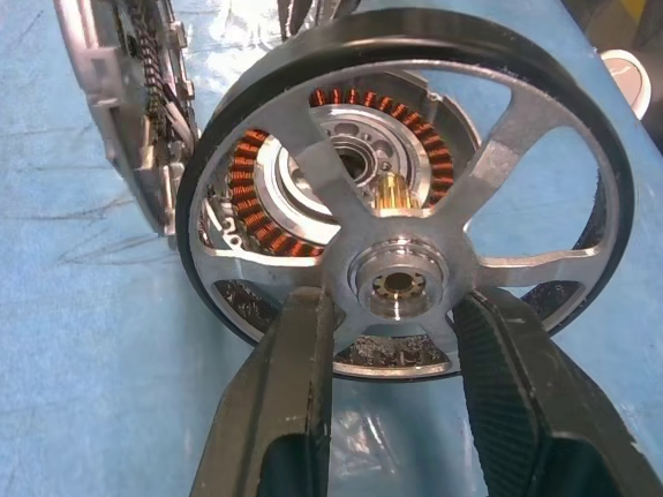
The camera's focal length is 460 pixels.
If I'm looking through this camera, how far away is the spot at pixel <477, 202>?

81 mm

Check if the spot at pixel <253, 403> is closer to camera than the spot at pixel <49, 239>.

yes

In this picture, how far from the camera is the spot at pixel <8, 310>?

159 mm

